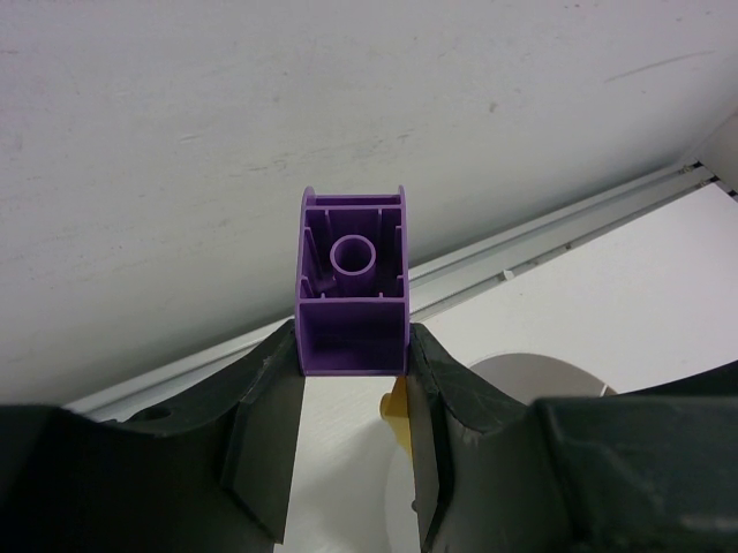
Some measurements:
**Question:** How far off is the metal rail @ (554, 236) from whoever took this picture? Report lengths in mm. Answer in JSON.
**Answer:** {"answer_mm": 493}

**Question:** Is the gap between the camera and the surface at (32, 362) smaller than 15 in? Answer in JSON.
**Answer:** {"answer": true}

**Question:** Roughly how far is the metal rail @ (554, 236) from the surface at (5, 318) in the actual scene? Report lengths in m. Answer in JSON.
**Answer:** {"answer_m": 0.476}

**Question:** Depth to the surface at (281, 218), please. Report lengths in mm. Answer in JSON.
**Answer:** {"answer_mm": 299}

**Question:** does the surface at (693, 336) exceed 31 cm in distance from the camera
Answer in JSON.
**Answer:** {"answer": true}

